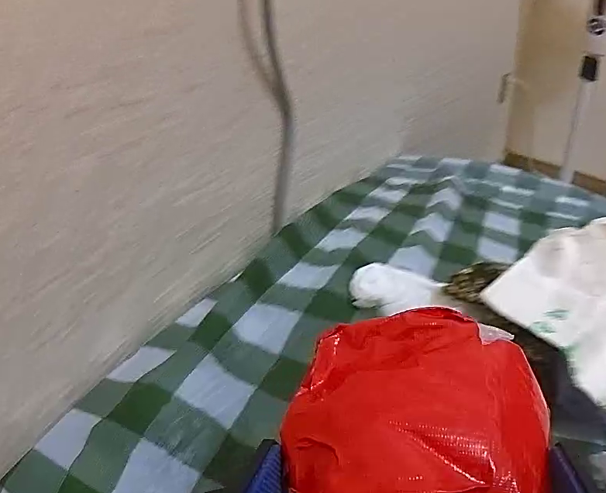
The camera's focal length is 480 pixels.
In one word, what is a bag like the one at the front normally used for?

Carrying

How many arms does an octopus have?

An octopus has eight arms.

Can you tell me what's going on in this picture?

A shiny red bundle is in front of the camera, above a surface covered with a checked cloth beside a pale wall, with some white items lying nearby.

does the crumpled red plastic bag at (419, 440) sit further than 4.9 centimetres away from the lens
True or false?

True

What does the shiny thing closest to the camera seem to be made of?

Thin, crinkly plastic

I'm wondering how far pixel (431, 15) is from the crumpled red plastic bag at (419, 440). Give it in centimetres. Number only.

58.2

